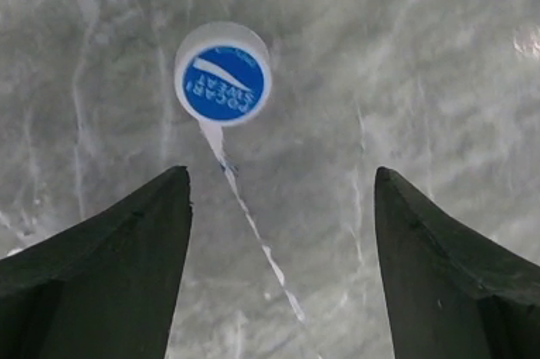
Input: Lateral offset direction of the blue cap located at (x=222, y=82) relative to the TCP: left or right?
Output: left
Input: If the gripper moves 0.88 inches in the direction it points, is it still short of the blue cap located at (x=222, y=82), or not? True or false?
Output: true
